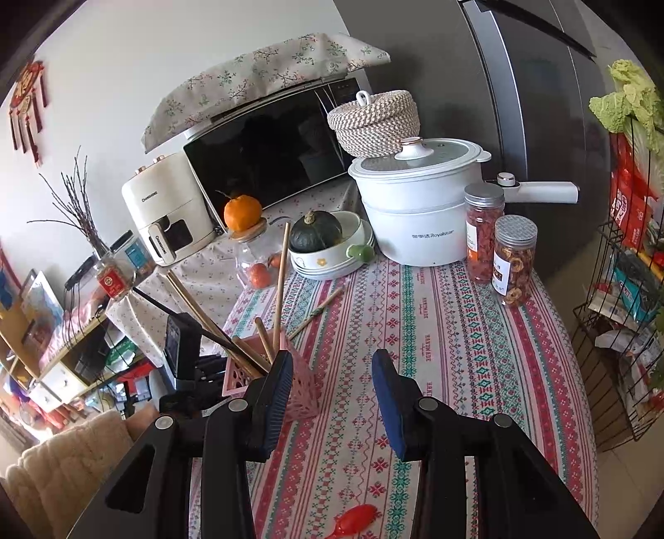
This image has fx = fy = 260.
(1) Sweeping your gaze from the left side of the picture, which of the squash located at [316, 231] or the white appliance located at [164, 202] would you notice later?
A. the white appliance
B. the squash
Solution: B
(2) If you walked around to the far side and faced the camera, would the white appliance located at [164, 202] be on your right or left relative to the squash located at [316, 231]?
A. right
B. left
Solution: A
